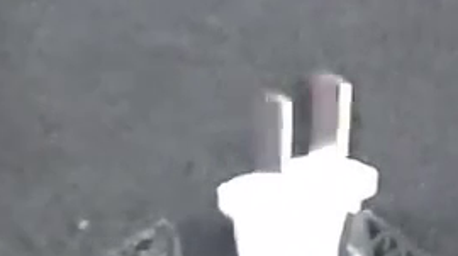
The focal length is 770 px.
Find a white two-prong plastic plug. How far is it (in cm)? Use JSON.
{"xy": [290, 207], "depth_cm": 11.5}
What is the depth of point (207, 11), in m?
0.117
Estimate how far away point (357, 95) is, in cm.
12.3
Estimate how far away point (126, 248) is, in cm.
11.6
